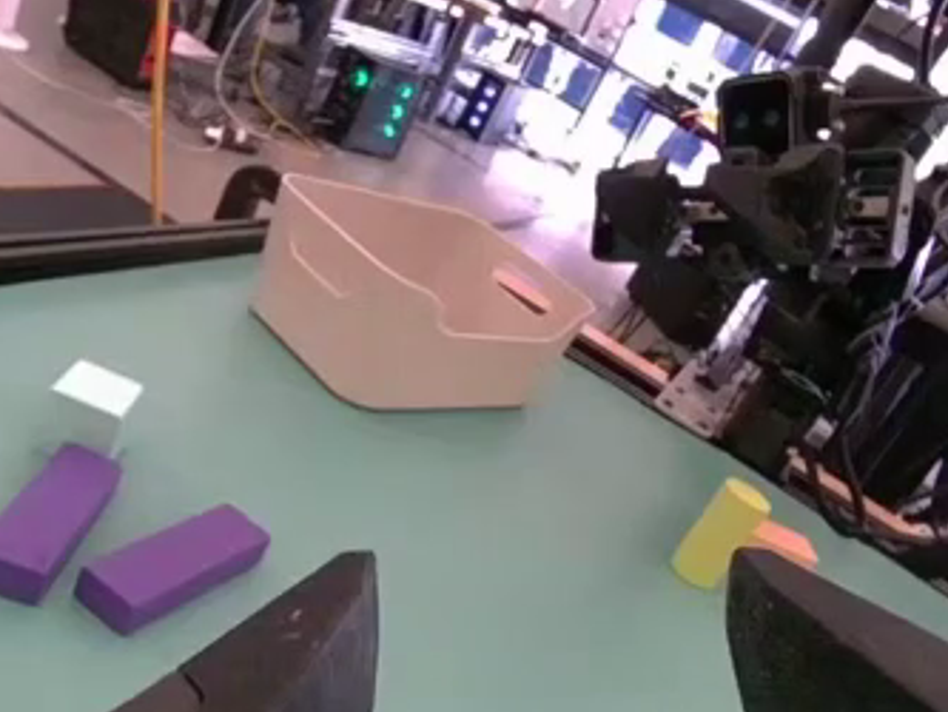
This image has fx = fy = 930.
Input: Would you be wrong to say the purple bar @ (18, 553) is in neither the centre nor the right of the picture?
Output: No.
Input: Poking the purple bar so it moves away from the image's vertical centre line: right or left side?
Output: Right.
